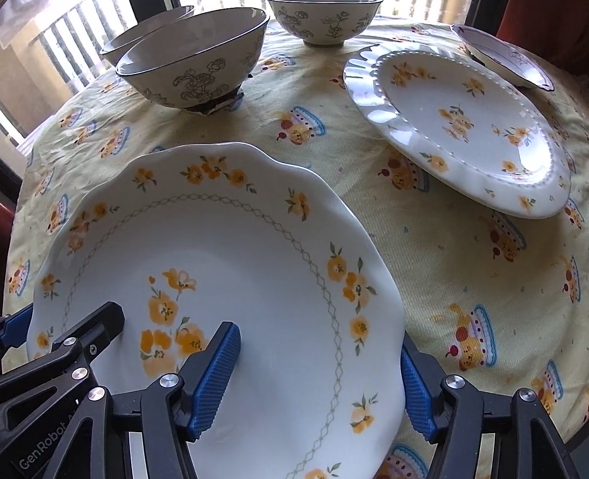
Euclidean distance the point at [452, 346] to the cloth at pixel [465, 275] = 1.7 inches
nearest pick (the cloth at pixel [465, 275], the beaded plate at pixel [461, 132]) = The cloth
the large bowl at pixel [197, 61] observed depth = 5.1 inches
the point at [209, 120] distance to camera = 7.7 inches
